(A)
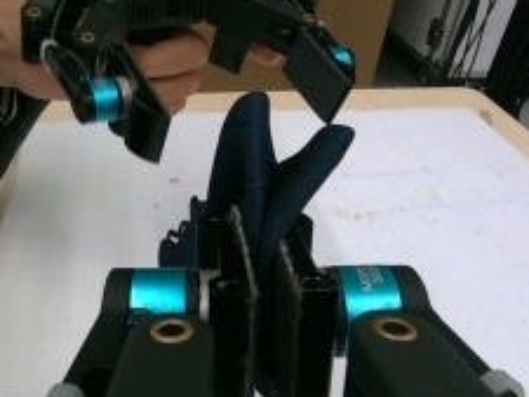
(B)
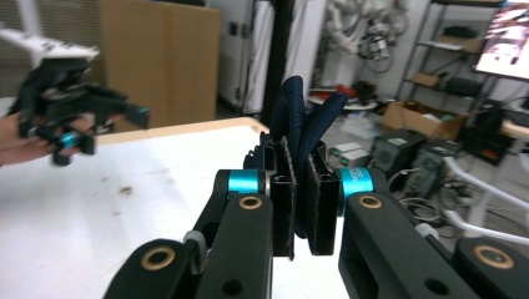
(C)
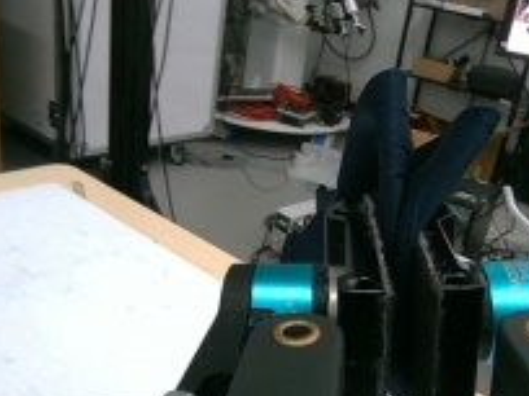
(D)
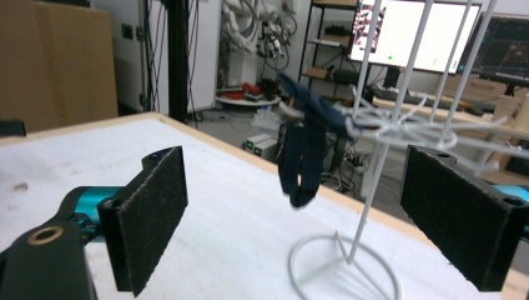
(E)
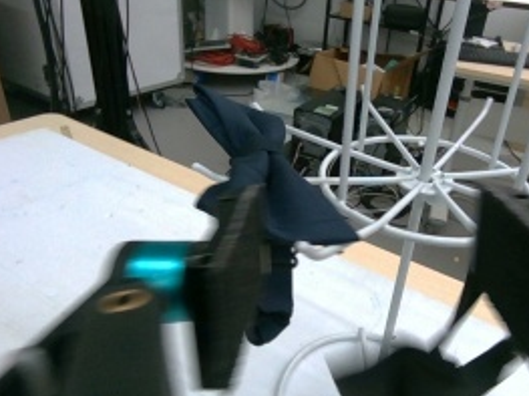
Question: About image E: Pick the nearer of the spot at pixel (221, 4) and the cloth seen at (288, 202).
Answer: cloth seen at (288, 202)

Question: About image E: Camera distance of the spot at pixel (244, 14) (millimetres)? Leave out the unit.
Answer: 3017

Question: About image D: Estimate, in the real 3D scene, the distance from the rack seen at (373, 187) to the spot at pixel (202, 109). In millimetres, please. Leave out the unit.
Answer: 2540

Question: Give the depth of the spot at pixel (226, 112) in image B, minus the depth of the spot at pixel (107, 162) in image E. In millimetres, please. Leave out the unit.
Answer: 1766

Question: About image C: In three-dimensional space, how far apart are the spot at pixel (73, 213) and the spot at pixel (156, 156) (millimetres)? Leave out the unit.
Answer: 1974

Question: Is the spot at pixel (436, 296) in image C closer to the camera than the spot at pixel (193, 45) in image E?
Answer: Yes

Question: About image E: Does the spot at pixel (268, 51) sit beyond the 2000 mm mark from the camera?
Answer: Yes

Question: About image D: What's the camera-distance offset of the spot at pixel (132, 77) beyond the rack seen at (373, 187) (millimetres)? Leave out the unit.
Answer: 1938

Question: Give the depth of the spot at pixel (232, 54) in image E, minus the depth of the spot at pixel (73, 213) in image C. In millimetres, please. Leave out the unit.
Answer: 2278

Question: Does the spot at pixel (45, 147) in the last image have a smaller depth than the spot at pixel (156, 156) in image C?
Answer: Yes

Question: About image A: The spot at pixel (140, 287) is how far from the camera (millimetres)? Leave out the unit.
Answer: 82

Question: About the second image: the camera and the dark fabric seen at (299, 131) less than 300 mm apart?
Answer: Yes

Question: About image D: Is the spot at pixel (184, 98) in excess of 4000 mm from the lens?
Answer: No

